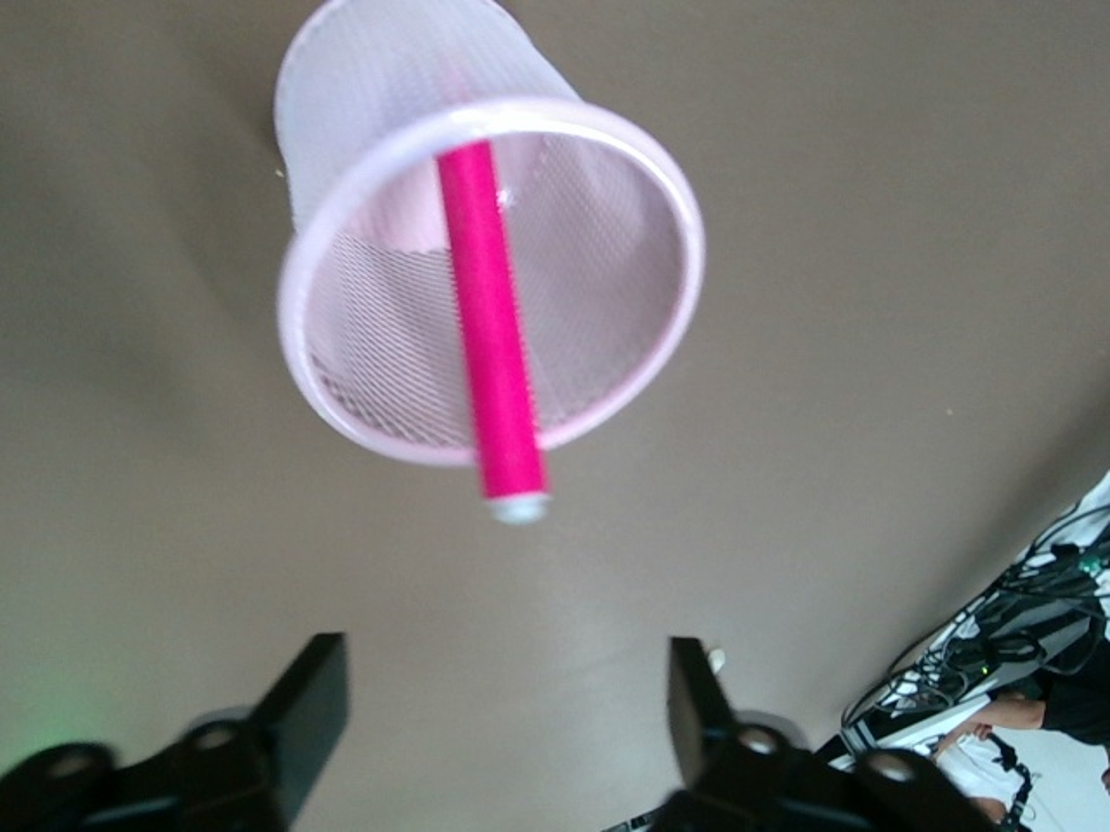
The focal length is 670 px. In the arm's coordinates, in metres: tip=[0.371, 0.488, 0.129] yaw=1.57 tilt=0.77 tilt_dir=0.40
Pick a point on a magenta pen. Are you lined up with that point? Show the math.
Magenta pen: pixel (489, 347)
Spot straight below the gripper: (396, 330)
Offset right in the picture ≈ 0.012 m
Offset up in the picture ≈ 0.065 m (measured parallel to the ground, though from here the point appears below the landing spot)
Picture right, in the arm's axes = (cos(yaw), sin(yaw)) = (cos(1.57), sin(1.57)) = (0.001, 1.000)
Picture up, in the arm's axes = (-sin(yaw), cos(yaw)) = (-1.000, 0.001)
Move = offset right · picture right + offset up · picture up = 0.012 · (0.001, 1.000) + 0.065 · (-1.000, 0.001) = (-0.065, 0.012) m
Goal = tip + move = (0.371, 0.488) + (-0.065, 0.012) = (0.306, 0.500) m
Distance to move = √((-0.065)² + 0.012²) = 0.066 m
Lined up (within 0.02 m)? 0.066 ≥ 0.02, so no
